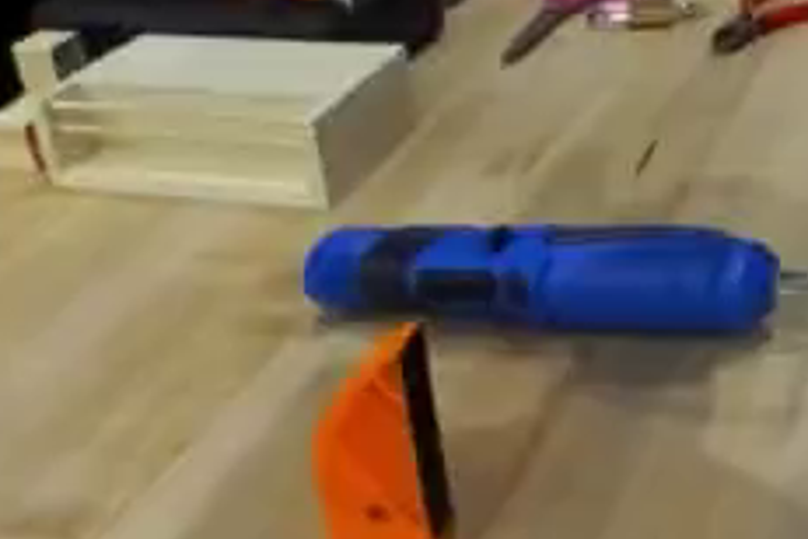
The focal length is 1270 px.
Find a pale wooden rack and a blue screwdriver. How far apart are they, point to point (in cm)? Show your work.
Pale wooden rack: at (215, 113), depth ≈ 69.4 cm
Blue screwdriver: at (547, 278), depth ≈ 52.6 cm
Difference across the image ≈ 20.5 cm
Depth difference = 69.4 − 52.6 = 16.8 cm
Straight-line distance = √(difference across the image² + depth difference²) = √(20.5² + 16.8²) = 26.5 cm
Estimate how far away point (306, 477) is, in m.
0.48
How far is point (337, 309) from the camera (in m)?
0.58
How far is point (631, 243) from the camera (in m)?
0.52
